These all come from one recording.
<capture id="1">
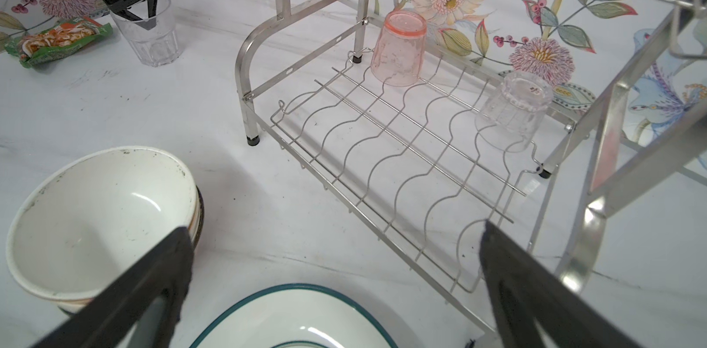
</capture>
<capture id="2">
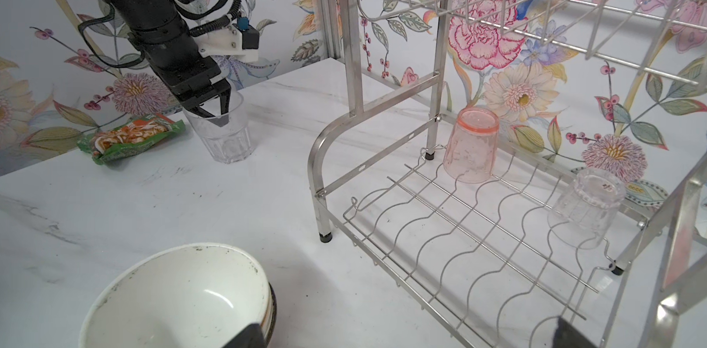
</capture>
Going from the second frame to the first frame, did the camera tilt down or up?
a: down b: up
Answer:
a
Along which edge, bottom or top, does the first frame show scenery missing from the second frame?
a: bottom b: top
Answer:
a
